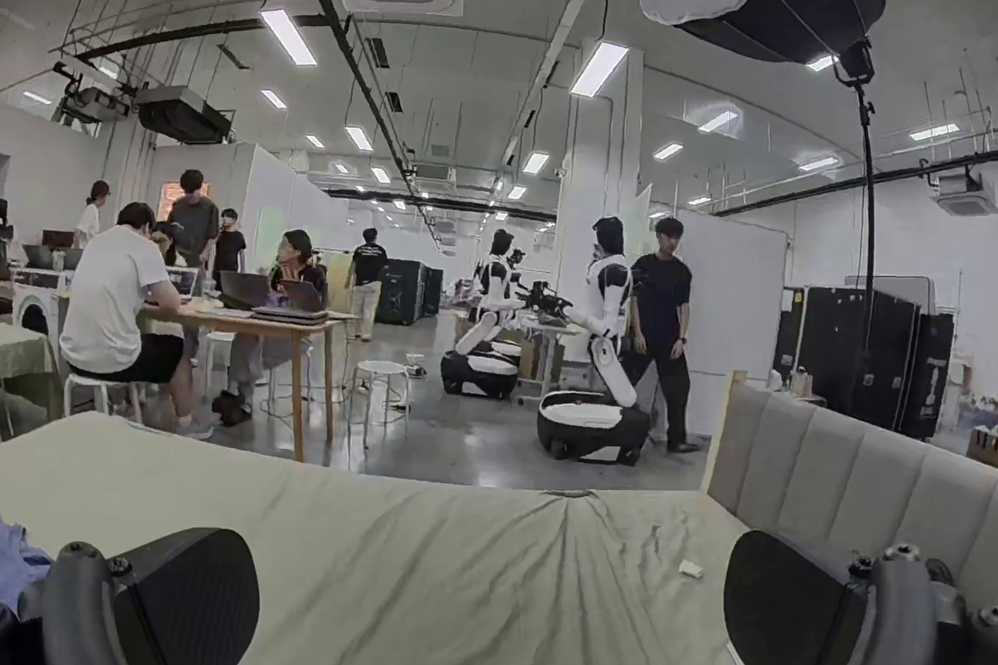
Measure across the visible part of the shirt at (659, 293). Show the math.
Real span ≈ 60.8 cm
Endpoints: (654, 344), (663, 259)
Span in the image = √((663 - 654)² + (344 - 259)²) = 85 px
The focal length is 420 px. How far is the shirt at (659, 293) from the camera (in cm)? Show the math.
Distance = focal length · real span / span in the image = 420 · 60.8 / 85 = 300.4 cm
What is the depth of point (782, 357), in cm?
386.5
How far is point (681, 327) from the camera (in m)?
2.798
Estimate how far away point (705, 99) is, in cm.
603.1
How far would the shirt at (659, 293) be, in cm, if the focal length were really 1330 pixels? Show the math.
Distance = focal length · real span / span in the image = 1330 · 60.8 / 85 = 951.3 cm
